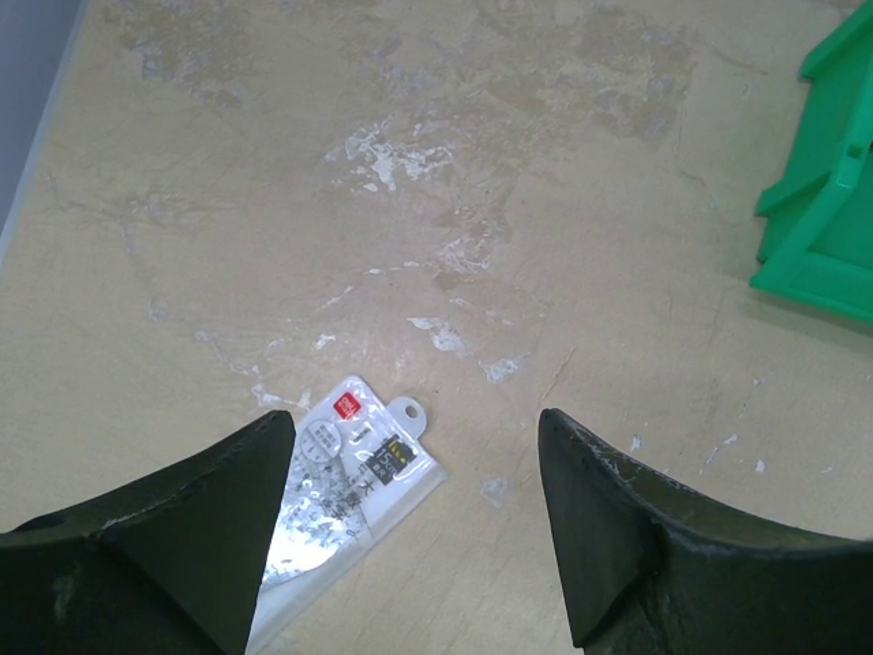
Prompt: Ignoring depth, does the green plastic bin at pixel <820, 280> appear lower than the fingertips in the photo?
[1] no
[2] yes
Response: [1] no

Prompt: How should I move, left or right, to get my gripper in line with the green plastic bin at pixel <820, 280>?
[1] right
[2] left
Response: [1] right

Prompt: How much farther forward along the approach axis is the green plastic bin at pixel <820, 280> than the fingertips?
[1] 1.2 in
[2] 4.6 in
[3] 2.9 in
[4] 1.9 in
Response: [2] 4.6 in

